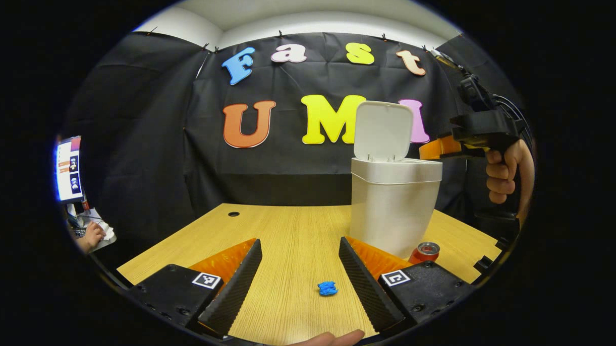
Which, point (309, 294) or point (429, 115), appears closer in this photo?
point (309, 294)

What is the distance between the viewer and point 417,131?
2.264 ft

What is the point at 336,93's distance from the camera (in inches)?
28.46

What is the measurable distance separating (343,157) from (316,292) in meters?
0.626

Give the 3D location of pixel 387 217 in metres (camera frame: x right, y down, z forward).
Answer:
(0.158, 0.100, 0.280)

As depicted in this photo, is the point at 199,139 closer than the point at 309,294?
No

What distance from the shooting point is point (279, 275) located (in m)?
0.279

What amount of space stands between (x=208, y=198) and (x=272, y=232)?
503 millimetres

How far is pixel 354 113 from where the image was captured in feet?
2.385

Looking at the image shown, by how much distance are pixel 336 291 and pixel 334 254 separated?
0.145 m

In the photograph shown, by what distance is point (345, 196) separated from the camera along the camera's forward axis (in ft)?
2.407

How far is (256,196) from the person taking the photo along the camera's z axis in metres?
0.750

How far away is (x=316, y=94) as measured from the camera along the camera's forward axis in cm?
72.3

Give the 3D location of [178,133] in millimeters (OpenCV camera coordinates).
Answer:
(-687, -247, 633)

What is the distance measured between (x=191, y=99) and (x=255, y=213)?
82.4 cm

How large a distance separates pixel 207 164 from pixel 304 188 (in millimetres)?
519

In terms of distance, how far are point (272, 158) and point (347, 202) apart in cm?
42.4

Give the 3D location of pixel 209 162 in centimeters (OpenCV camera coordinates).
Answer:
(-50.5, -6.3, 71.3)

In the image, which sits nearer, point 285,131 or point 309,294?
point 309,294

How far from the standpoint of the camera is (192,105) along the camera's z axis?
66.8 cm

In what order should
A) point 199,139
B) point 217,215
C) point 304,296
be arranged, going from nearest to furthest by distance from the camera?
point 304,296
point 217,215
point 199,139

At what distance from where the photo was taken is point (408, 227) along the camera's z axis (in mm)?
280

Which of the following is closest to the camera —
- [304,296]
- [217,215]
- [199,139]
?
[304,296]
